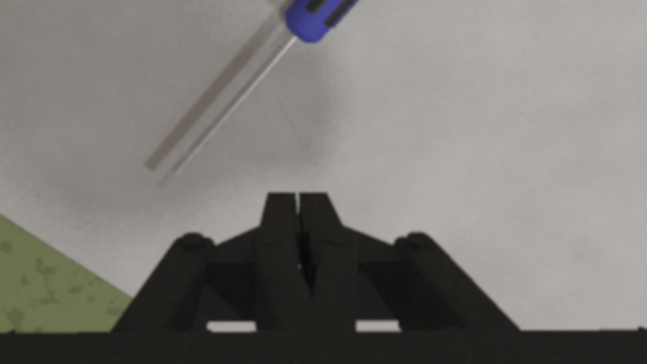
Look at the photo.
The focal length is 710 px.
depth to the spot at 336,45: 26.4 cm
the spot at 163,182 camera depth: 27.3 cm
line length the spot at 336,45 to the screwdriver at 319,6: 2.6 cm
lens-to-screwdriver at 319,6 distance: 24.0 cm
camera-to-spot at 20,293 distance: 30.4 cm
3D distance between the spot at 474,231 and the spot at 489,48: 7.8 cm
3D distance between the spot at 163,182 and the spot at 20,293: 9.1 cm
